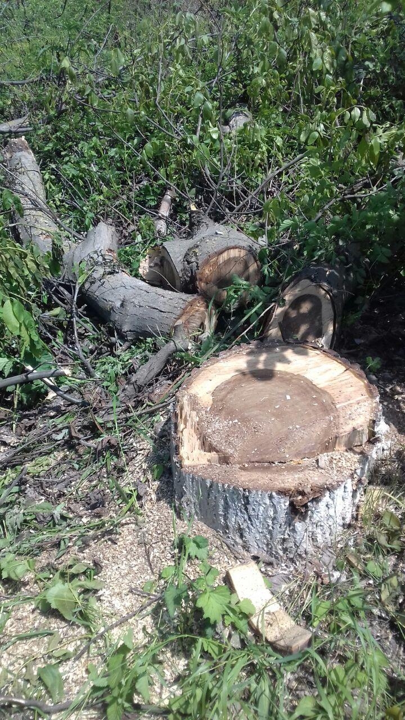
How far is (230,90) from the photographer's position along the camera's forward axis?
16.1 feet

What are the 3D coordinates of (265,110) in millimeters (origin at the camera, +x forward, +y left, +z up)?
(3859, -492, 1957)

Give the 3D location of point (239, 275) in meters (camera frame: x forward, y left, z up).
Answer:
(3.14, -0.24, 0.54)

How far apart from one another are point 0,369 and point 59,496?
3.06ft

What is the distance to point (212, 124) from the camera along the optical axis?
11.7ft

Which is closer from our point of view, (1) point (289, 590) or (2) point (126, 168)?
(1) point (289, 590)

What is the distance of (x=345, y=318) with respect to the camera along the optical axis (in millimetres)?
2877

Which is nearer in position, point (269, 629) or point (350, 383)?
point (269, 629)

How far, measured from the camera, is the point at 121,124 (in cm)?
430

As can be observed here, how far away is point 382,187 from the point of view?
283 cm

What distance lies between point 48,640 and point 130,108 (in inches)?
126

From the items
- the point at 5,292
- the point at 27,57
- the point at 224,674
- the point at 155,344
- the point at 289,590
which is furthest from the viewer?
the point at 27,57

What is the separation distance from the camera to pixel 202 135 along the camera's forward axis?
4176mm

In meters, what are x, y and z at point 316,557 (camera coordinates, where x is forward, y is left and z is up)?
(1.91, -0.45, -0.77)

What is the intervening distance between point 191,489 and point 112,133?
3.72 m

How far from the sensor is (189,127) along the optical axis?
4.10m

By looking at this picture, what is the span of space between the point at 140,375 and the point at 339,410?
126 centimetres

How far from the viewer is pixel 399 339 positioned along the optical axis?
9.30 ft

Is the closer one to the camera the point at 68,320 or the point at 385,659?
the point at 385,659

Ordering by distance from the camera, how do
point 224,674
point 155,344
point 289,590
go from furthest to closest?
point 155,344 → point 289,590 → point 224,674

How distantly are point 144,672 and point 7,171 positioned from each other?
3.75m

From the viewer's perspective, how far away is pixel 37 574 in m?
2.03

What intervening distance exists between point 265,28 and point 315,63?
37 centimetres
